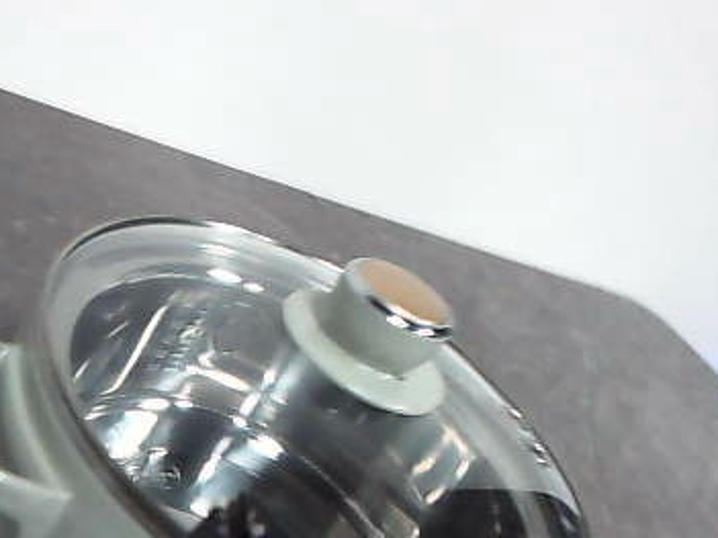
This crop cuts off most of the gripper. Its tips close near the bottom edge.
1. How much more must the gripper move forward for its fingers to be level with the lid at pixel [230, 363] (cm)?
29.5
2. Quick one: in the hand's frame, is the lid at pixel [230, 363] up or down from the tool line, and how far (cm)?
down: 9.2
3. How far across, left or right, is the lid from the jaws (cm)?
left: 0.4
